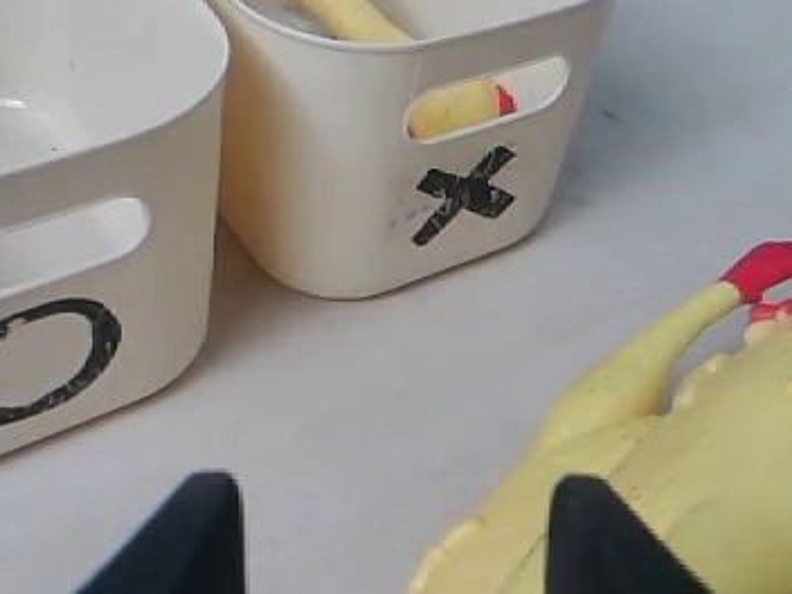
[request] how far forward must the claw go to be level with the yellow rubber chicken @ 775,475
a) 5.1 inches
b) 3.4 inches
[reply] a
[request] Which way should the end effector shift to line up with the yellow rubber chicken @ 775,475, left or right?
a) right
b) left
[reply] a
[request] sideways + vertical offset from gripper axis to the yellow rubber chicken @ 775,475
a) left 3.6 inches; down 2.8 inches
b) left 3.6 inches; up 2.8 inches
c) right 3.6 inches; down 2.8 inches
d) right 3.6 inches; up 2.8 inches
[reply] c
